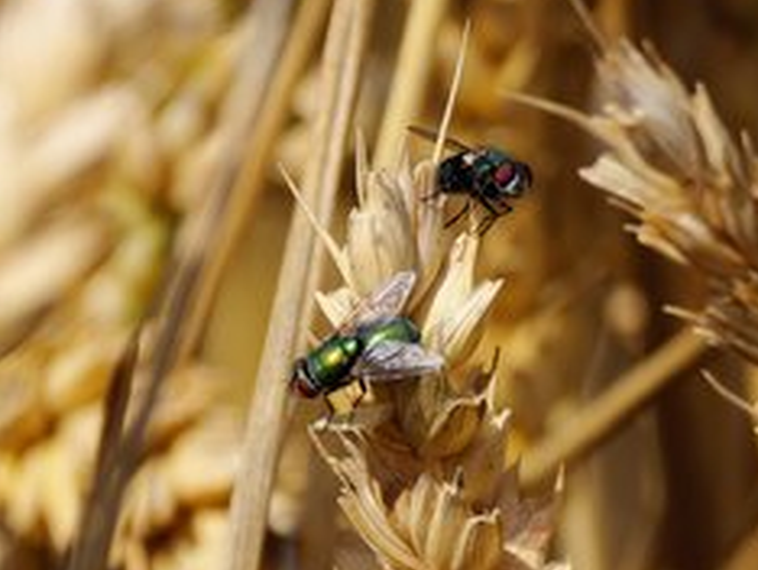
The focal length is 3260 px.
Input: What's the depth to the metallic green fly near x=367, y=344?
(1) 0.23 meters
(2) 0.36 meters
Output: (1) 0.23 meters
Input: Compute the depth of pixel x=448, y=289 in camera coordinates.
(1) 0.24 meters
(2) 0.96 meters
(3) 0.48 meters
Output: (1) 0.24 meters
Input: Does pixel x=451, y=513 appear deeper in the image than pixel x=43, y=166?
(1) No
(2) Yes
Output: (2) Yes
Input: What's the straight distance from pixel x=451, y=513 over to pixel x=448, y=289? Round it.
Output: 0.02 meters
Input: How far is pixel x=646, y=170 from where the picture was taken?
(1) 0.85 meters
(2) 0.26 meters
(3) 0.15 meters
(4) 0.47 meters
Output: (2) 0.26 meters
Input: From the metallic green fly near x=367, y=344, how far is pixel x=646, y=170?
(1) 0.08 meters
(2) 0.04 meters
(3) 0.02 meters
Output: (2) 0.04 meters
